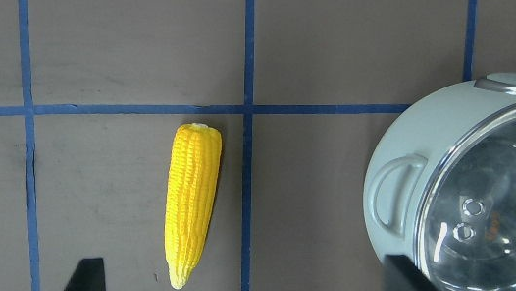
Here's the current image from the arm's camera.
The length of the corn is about 7 inches.
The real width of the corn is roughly 2 inches.
